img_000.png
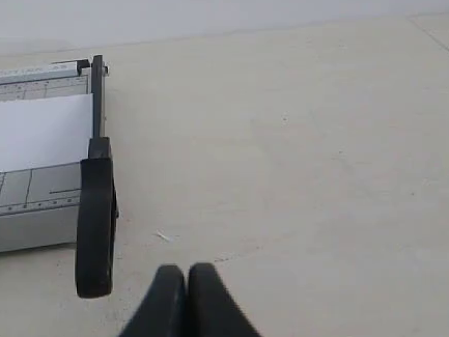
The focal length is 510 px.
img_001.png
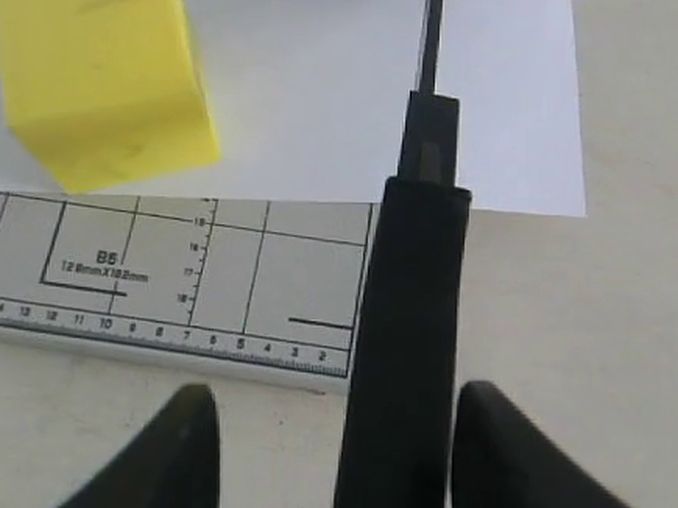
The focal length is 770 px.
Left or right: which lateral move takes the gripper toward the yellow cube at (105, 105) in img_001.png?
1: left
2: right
1: left

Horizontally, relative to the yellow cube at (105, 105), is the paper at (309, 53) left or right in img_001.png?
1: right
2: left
1: right

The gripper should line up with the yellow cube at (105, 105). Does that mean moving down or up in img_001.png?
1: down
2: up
2: up

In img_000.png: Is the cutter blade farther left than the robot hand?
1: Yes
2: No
1: Yes

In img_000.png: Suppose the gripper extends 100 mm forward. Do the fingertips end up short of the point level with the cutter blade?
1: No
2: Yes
2: Yes

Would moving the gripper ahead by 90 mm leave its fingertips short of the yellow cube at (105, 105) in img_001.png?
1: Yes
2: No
1: Yes

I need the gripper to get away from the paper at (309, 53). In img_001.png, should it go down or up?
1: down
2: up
1: down

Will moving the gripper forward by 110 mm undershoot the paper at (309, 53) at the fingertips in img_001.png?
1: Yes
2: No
1: Yes

